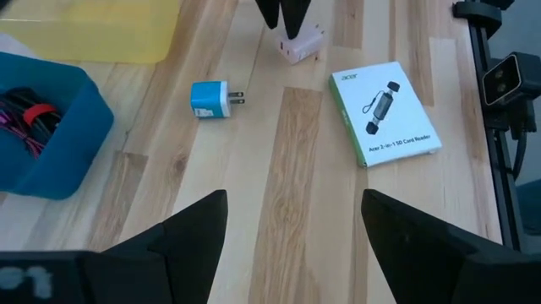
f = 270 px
The distance from the camera to the light-blue charger block near (210, 100) is 11.4 in.
The spot at (275, 251) appears at a camera distance of 10.2 in.
The spot at (90, 216) has a depth from the camera of 10.7 in.
The spot at (207, 77) is at a depth of 13.4 in.
The depth gap between the spot at (229, 98) and the farther spot at (412, 20) is 3.1 in.
The estimated depth of the spot at (261, 269) from the camera is 10.0 in.
